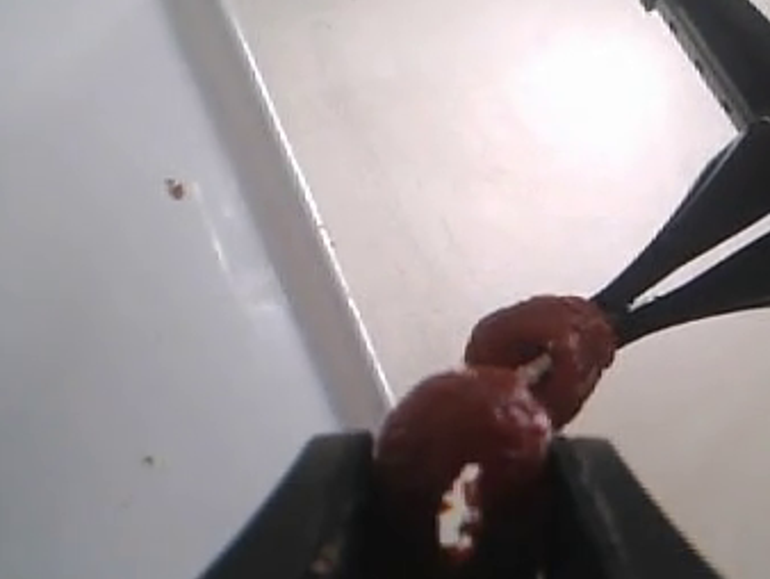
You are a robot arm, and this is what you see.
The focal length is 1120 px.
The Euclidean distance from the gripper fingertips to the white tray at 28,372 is 21.7 cm.
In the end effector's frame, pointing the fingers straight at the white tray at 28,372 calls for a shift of 11.7 cm to the left and 7.3 cm down.
